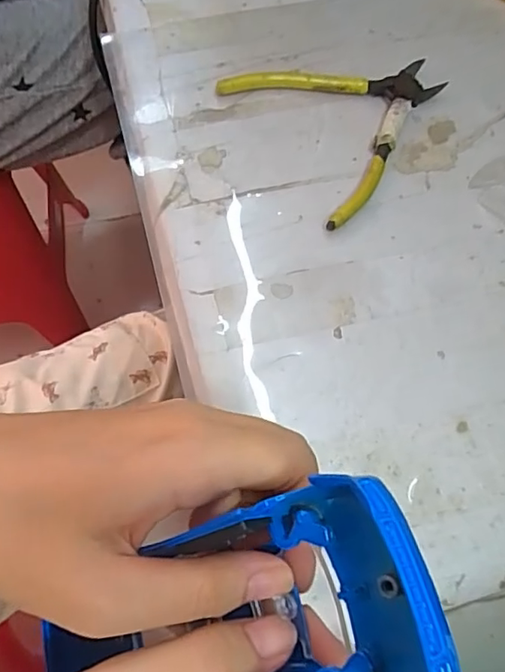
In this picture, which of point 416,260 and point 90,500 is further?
point 416,260

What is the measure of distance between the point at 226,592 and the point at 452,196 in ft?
0.978

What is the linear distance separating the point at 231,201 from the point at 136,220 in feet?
3.012

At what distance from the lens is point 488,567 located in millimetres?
274

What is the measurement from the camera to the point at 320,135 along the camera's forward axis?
0.369 m

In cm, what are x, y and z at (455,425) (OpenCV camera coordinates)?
(10.9, 4.8, 30.2)

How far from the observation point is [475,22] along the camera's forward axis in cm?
42.3

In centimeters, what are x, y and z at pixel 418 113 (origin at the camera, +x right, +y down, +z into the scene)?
(11.5, -15.6, 38.4)

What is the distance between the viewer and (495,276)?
341 mm

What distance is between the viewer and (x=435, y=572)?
10.66 inches

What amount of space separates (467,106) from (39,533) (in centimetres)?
38.8

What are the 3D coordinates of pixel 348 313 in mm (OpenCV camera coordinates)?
(55, -14, 322)

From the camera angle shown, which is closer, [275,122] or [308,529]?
[308,529]

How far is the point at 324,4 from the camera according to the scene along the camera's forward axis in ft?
1.387

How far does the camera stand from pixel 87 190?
3.828ft

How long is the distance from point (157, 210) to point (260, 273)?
0.078 m

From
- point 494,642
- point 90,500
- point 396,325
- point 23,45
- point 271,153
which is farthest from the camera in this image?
point 23,45

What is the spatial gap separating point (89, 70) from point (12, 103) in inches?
3.41

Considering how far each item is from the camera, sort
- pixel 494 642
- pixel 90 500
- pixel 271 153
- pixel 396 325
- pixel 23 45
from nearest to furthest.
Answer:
pixel 90 500 → pixel 494 642 → pixel 396 325 → pixel 271 153 → pixel 23 45

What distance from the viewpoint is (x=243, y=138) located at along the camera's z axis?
14.38 inches

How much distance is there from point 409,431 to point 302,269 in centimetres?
11.1

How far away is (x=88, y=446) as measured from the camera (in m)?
0.150

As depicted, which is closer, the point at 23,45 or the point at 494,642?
the point at 494,642
